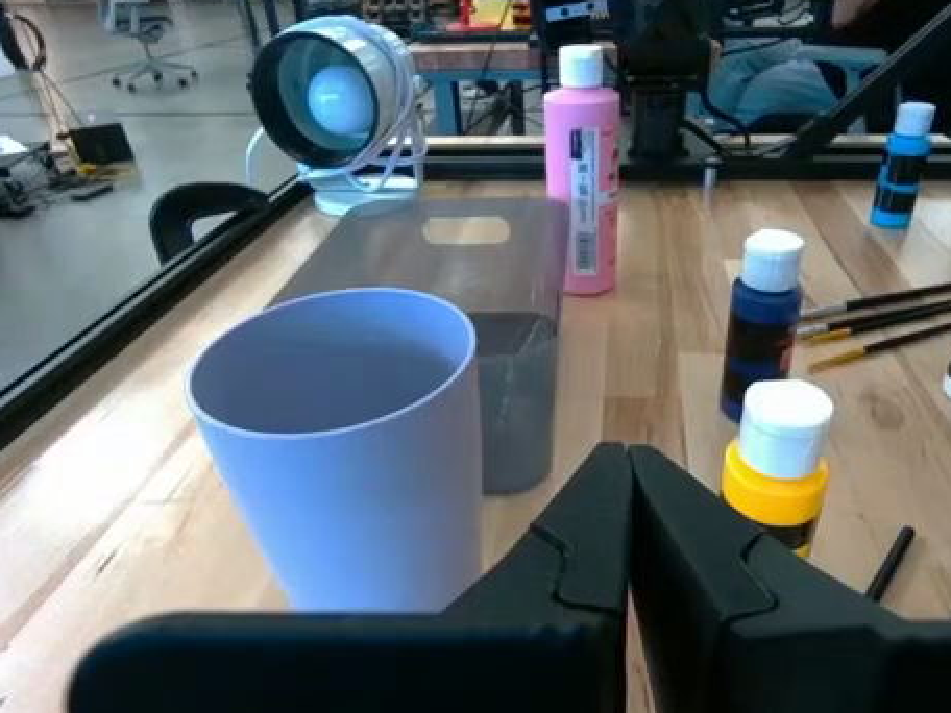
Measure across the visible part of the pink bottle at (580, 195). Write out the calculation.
True size ≈ 16.5 cm
Edges: (580, 44), (580, 292)
Size in pixels = 292 - 44 = 248 px
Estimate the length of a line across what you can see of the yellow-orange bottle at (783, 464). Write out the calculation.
True size ≈ 3.3 cm
Edges: (726, 451), (829, 475)
Size in pixels = √((829 - 726)² + (475 - 451)²) = 106 px
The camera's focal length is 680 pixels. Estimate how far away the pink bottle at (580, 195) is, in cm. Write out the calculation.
Depth = focal length × true size / size in pixels = 680 × 16.5 / 248 = 45.2 cm
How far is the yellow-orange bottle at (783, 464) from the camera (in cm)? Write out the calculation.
Depth = focal length × true size / size in pixels = 680 × 3.3 / 106 = 21.2 cm
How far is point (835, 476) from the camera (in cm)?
32.6
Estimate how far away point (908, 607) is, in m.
0.261
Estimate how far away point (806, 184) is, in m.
0.701
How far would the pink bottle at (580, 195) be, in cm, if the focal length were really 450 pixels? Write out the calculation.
Depth = focal length × true size / size in pixels = 450 × 16.5 / 248 = 29.9 cm
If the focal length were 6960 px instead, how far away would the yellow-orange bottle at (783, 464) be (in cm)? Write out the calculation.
Depth = focal length × true size / size in pixels = 6960 × 3.3 / 106 = 216.7 cm
